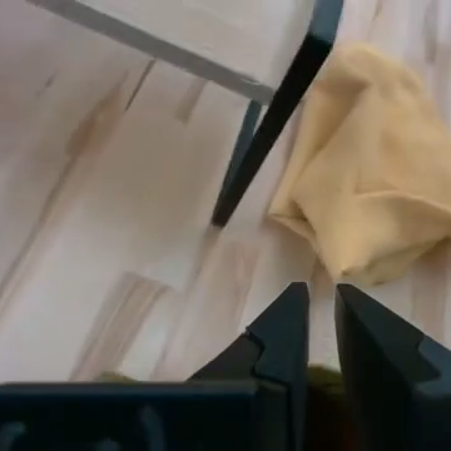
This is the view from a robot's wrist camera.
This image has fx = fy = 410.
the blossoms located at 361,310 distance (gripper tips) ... blossoms not found
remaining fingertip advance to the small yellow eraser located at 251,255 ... can't see any small yellow eraser
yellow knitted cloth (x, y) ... 383,177
